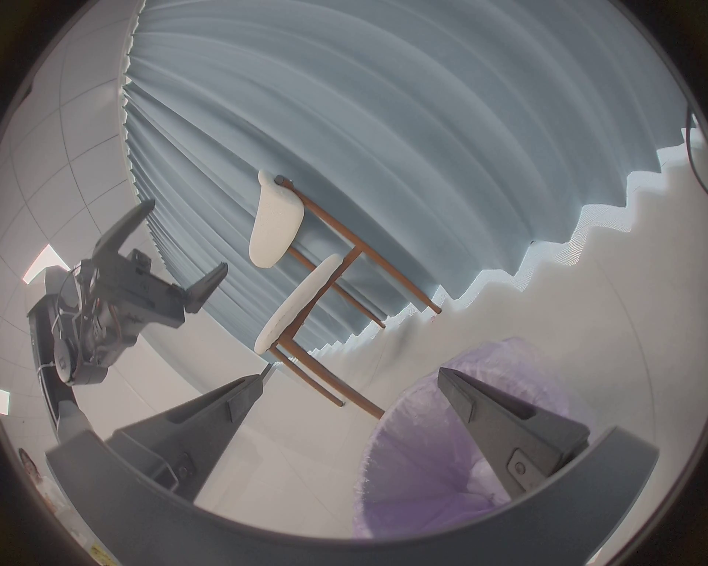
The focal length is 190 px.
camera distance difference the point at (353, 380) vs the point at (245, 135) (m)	0.27
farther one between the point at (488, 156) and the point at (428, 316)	point at (428, 316)
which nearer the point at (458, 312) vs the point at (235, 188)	point at (458, 312)
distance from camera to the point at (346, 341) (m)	1.15
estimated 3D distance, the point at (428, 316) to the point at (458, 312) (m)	0.14
